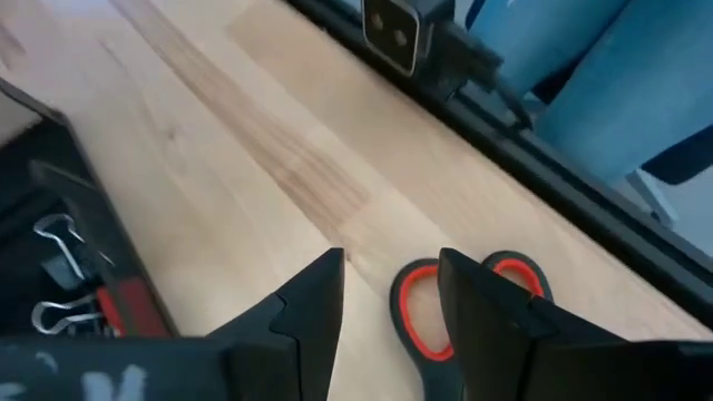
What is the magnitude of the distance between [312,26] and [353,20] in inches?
1.28

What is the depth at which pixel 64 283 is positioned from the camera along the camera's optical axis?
0.182 meters

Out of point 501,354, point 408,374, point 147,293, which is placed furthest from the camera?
point 147,293

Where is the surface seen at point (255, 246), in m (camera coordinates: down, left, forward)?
(0.024, 0.058, 0.202)

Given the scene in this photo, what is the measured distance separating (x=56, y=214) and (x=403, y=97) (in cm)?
20.3

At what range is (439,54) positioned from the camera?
19.1 centimetres

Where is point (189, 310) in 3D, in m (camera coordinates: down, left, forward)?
(0.057, 0.092, 0.194)

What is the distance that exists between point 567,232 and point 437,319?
0.080m

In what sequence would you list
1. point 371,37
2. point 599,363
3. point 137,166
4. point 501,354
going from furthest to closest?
point 137,166, point 371,37, point 501,354, point 599,363

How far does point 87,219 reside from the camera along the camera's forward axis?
0.189 m

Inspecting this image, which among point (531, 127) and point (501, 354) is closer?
point (501, 354)

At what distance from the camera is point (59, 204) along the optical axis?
19.0cm

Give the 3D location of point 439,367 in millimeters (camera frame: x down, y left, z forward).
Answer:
(71, -35, 157)

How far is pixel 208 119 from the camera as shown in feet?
0.789

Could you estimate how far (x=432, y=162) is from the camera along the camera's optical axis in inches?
8.15

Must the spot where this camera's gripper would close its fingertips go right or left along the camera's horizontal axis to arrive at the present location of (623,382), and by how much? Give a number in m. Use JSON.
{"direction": "right", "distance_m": 0.020}

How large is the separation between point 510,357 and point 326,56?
0.229 m

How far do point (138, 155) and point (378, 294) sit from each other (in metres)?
0.183

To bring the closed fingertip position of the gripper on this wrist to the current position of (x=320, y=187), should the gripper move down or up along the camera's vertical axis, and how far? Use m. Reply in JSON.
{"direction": "up", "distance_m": 0.029}

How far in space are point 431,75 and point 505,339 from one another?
0.172 m

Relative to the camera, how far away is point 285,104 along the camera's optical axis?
9.32 inches

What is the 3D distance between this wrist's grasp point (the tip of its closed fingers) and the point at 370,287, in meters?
0.079

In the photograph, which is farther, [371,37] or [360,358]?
[371,37]

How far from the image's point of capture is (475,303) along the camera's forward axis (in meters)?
0.080

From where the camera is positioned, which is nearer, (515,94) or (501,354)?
(501,354)

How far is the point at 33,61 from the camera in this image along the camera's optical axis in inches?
11.32

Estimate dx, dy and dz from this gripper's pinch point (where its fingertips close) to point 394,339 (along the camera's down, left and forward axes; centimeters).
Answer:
(4.6, -0.7, 6.4)
